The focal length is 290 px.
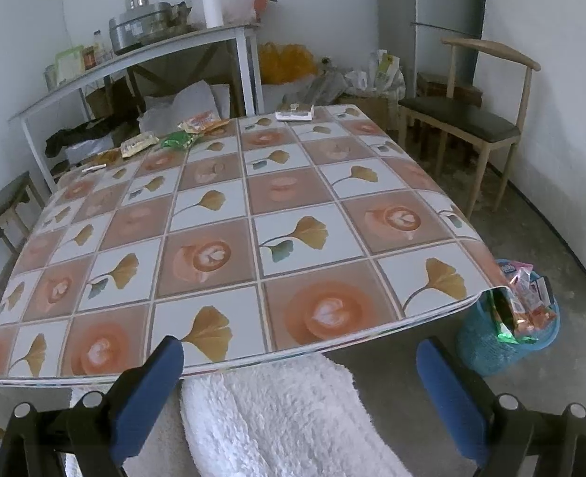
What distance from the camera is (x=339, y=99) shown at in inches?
56.11

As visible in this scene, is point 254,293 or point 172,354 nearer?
point 172,354

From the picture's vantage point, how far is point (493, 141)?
2.255ft

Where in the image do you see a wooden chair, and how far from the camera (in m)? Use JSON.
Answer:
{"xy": [466, 119], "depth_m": 0.795}

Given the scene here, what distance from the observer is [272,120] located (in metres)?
0.578

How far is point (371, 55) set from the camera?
184.0 cm

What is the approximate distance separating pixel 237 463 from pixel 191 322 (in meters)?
0.114

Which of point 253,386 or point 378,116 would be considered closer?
point 253,386

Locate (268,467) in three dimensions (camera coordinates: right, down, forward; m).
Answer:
(-0.017, 0.148, 0.144)

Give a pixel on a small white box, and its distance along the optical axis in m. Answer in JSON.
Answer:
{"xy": [294, 114], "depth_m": 0.553}

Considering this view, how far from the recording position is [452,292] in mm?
213

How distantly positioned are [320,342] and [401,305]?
0.071 m

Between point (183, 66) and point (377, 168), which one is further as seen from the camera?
point (183, 66)

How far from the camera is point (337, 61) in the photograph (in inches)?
74.94

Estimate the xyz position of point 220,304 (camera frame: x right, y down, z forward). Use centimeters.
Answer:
(-5.9, 5.3, 22.6)

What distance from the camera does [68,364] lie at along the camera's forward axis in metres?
0.180

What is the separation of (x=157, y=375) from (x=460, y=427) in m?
0.101

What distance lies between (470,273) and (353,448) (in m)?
0.180

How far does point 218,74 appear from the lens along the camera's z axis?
1.664 meters
